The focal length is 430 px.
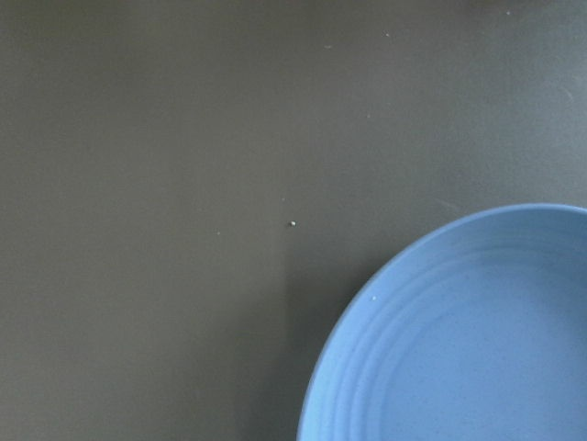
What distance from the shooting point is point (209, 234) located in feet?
0.674

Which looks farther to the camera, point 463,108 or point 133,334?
point 463,108

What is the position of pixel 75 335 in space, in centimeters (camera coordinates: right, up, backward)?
(-10.1, -5.2, -19.7)

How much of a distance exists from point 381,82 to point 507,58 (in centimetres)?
7.1

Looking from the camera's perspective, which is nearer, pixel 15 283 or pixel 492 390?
pixel 15 283

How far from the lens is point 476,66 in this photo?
0.733 ft

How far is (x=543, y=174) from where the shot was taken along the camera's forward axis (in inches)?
8.93

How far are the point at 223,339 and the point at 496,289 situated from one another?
13.9 centimetres

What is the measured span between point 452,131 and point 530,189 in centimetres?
5.3

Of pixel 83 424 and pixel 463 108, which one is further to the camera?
pixel 463 108

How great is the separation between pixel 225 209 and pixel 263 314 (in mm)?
55

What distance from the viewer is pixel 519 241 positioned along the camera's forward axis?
20.9cm

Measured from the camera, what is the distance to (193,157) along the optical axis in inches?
8.08

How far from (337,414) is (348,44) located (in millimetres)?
181

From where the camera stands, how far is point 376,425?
209 millimetres

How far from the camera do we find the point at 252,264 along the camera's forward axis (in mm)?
208

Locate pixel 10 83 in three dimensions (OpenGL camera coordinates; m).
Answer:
(-0.131, 0.065, -0.196)

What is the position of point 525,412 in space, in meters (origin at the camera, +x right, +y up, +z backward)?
(0.119, -0.098, -0.219)

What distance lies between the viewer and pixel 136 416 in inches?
7.86

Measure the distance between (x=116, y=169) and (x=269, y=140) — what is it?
0.073 metres

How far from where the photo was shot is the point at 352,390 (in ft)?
0.671
